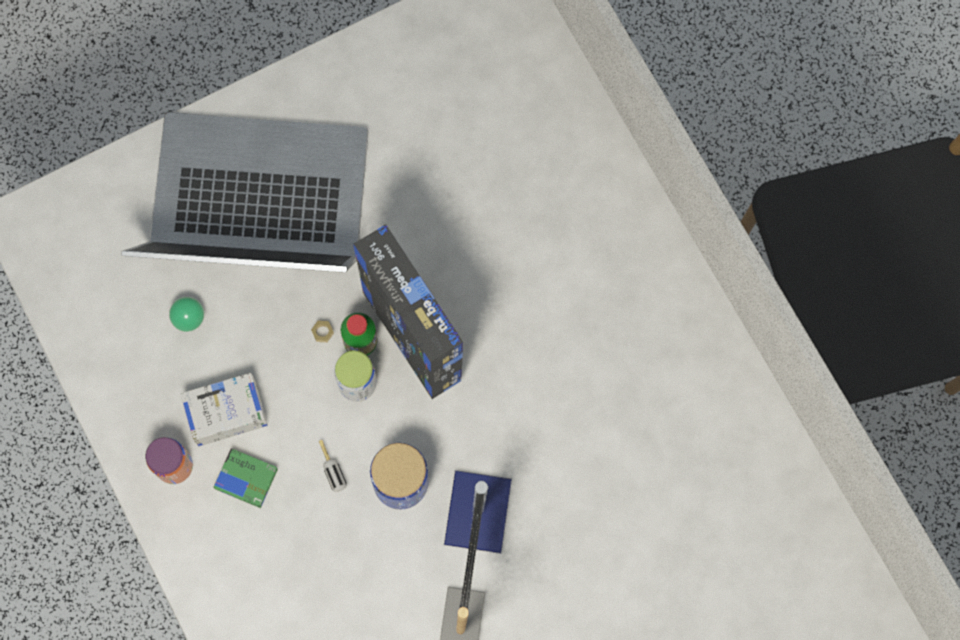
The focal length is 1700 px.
### In this picture, how far from the camera is pixel [177, 483]?
1: 8.8 ft
2: 15.1 ft
1: 8.8 ft

### How far is the box at [245, 478] from me, looking through this camera?
1: 4.2 ft
2: 1.0 ft
3: 2.0 ft
4: 8.8 ft
4: 8.8 ft

### Find the depth of the jar at [169, 460].
1: 8.5 ft
2: 5.1 ft
1: 8.5 ft

### camera to the laptop at [257, 192] distance pls
1: 18.1 ft
2: 9.2 ft
2: 9.2 ft

